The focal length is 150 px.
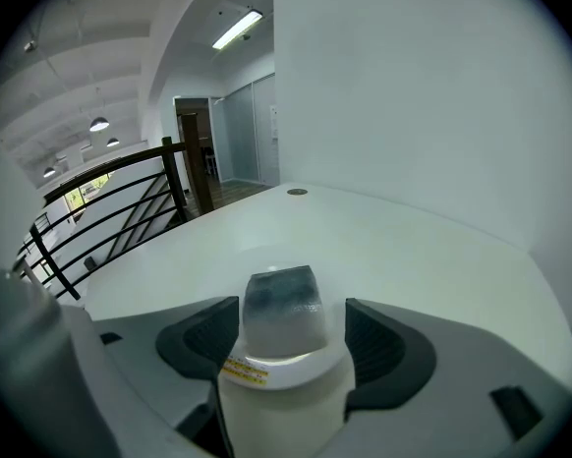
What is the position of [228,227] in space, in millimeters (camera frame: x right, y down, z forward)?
(-125, -3, 311)

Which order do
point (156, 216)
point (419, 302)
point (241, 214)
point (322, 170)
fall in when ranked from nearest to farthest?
point (419, 302), point (241, 214), point (322, 170), point (156, 216)

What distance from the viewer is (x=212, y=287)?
0.182 meters

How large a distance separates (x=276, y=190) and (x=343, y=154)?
25.2 centimetres

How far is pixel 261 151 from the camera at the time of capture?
11.303 feet

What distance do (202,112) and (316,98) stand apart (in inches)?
197.05

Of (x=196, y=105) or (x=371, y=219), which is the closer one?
(x=371, y=219)

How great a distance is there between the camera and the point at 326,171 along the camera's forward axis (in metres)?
0.490

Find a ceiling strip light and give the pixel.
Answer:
(237, 28)

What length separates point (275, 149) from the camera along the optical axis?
3163 mm

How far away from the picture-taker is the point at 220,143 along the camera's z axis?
4.009 metres

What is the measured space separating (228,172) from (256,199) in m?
4.902

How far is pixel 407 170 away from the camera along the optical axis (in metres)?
0.324

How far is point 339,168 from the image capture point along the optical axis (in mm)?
455

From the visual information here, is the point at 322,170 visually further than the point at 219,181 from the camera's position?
No

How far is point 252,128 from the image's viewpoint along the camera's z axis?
3275 millimetres

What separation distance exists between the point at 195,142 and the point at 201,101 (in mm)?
3668

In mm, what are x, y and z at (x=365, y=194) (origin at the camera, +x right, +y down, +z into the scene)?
(255, -113, 437)
